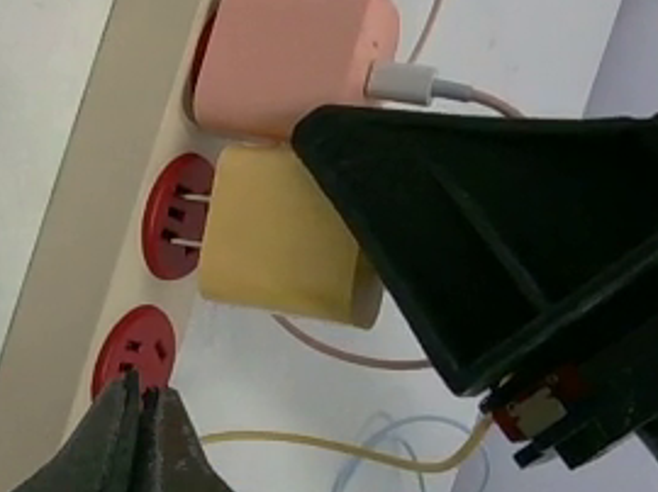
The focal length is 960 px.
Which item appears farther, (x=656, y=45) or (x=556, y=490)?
(x=656, y=45)

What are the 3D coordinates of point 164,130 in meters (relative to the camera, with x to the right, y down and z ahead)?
(-0.044, -0.031, 0.252)

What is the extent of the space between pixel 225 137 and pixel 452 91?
6.1 centimetres

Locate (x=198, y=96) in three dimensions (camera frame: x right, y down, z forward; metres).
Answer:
(-0.035, -0.040, 0.253)

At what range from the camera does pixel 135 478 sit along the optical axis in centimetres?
10.0

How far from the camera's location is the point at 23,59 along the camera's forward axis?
239 mm

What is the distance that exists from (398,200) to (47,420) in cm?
10.7

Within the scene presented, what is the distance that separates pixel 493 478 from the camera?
0.863m

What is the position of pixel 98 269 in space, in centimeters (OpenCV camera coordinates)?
(-6.1, 0.6, 24.7)

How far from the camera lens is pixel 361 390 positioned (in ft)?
1.738

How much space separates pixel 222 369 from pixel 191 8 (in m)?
0.166

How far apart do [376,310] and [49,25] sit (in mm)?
112

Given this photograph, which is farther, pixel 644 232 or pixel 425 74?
pixel 425 74

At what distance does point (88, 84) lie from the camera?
0.262 m

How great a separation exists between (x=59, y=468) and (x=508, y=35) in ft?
1.821

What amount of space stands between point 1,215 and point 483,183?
12.2 centimetres

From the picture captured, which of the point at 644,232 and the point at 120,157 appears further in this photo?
the point at 120,157

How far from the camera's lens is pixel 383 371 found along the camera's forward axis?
0.556m

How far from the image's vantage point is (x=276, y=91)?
0.805 feet

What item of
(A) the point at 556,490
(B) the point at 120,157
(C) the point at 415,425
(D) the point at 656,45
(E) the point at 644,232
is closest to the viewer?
(E) the point at 644,232

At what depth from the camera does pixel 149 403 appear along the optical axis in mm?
132

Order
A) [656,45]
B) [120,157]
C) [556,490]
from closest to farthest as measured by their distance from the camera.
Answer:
[120,157], [556,490], [656,45]

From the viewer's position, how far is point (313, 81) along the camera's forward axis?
0.243 m
